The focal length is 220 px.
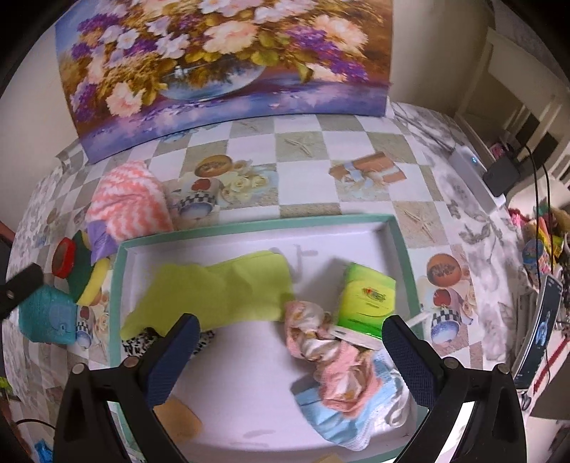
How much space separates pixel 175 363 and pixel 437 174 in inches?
13.99

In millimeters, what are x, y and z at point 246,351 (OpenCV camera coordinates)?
(-37, 89, 177)

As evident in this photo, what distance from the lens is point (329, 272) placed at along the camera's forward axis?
0.20 metres

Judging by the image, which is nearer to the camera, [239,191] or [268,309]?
[268,309]

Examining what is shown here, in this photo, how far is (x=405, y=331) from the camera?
8.3 cm

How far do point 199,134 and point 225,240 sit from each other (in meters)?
0.21

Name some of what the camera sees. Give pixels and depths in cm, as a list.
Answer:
- green tissue pack (367,299): 15.7 cm
- lime cloth (221,292): 19.0 cm
- pink-and-white zigzag cloth (128,203): 19.4 cm
- pink scrunchie (321,342): 15.3 cm
- teal-rimmed white tray (403,245): 18.3 cm
- blue mask (342,417): 13.6 cm

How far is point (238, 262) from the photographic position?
205 mm

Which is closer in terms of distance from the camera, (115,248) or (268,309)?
(268,309)

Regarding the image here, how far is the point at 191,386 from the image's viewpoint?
16.3cm

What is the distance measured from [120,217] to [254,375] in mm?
205

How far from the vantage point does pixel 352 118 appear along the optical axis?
29.1 centimetres

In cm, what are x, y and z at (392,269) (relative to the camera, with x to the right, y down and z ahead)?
(10.1, 1.8, 19.6)

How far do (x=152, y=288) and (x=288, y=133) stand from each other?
259 mm

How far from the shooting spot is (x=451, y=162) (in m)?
0.26

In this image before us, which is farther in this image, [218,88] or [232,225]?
[218,88]

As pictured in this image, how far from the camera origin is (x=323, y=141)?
26.8 cm

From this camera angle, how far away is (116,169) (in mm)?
240
